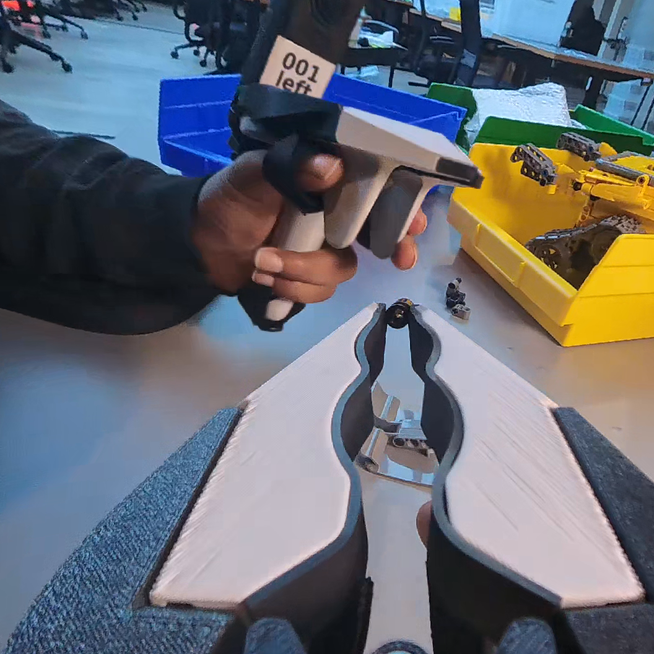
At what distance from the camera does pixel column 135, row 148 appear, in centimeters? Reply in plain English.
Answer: The depth of pixel column 135, row 148 is 287.6 centimeters.
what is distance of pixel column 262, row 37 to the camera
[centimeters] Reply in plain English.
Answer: From the viewpoint of this photo, pixel column 262, row 37 is 29.3 centimeters away.
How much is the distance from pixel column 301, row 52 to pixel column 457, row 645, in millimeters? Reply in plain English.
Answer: The distance from pixel column 301, row 52 to pixel column 457, row 645 is 308 millimeters.
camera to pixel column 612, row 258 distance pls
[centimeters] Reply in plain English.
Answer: The camera is separated from pixel column 612, row 258 by 31.9 centimeters.
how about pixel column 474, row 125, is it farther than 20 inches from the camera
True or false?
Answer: True
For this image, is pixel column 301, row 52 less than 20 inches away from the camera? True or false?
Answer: True
